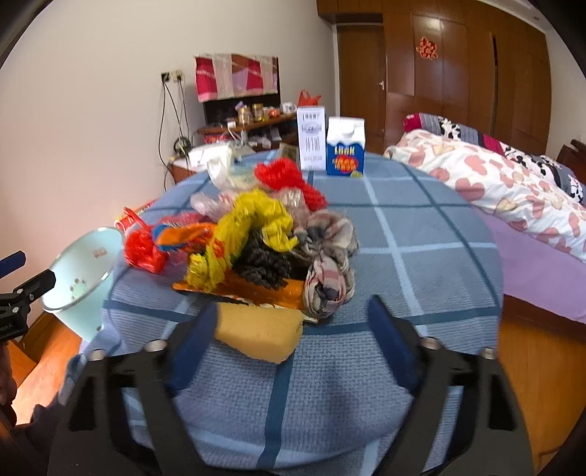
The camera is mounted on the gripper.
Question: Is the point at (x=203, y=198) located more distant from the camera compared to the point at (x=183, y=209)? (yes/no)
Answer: no

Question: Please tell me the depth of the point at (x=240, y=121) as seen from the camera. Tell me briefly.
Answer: It's about 53.2 inches away.

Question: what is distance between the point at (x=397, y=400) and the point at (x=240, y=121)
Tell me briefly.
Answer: It comes to 62.7 inches.

